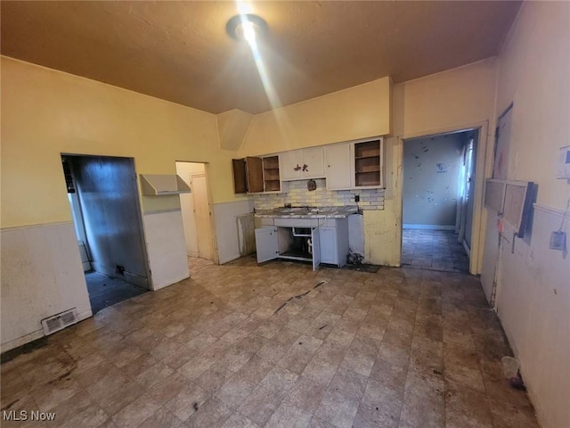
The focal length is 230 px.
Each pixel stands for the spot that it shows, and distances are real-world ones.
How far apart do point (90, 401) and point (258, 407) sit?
1258 mm

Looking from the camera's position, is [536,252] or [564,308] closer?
[564,308]

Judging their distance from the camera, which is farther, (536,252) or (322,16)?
(322,16)

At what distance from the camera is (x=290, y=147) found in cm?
430

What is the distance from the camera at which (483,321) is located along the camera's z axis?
7.52 ft

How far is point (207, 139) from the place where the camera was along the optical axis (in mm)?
4230

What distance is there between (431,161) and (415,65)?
13.6ft

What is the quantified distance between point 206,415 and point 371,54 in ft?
12.2

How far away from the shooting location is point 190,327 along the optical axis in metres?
2.51

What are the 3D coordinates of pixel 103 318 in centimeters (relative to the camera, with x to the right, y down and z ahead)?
(-224, 129, 280)

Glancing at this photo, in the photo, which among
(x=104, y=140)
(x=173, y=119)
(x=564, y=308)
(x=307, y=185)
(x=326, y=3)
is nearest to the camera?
(x=564, y=308)

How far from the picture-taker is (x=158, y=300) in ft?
10.4

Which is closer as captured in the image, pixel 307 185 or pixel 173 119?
pixel 173 119

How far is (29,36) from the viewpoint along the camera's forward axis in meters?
2.01

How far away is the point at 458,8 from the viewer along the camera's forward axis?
196 cm

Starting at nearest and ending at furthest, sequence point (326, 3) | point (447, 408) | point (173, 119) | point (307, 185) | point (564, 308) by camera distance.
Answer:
point (564, 308), point (447, 408), point (326, 3), point (173, 119), point (307, 185)

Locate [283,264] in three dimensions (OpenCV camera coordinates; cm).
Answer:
(-3, 95, 429)

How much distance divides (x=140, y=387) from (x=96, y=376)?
1.54ft

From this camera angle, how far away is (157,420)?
1.49 meters

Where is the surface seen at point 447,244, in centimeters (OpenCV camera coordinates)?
(359, 68, 499)

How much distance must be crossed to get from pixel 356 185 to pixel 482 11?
233cm

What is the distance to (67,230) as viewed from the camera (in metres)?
2.65

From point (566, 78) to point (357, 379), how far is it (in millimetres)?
2288
